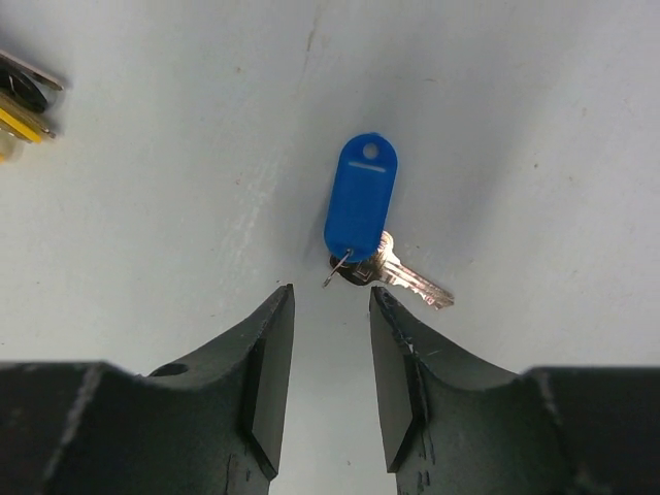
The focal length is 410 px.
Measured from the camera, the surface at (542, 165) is 15.7 cm away.
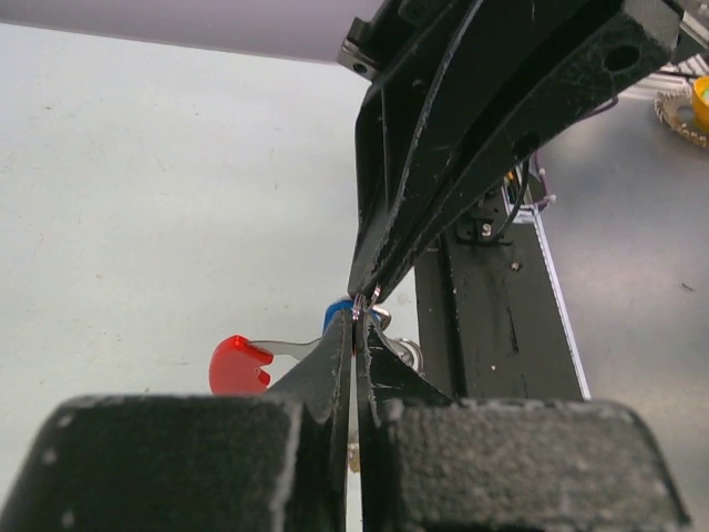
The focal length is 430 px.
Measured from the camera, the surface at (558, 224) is 55.4 cm away.
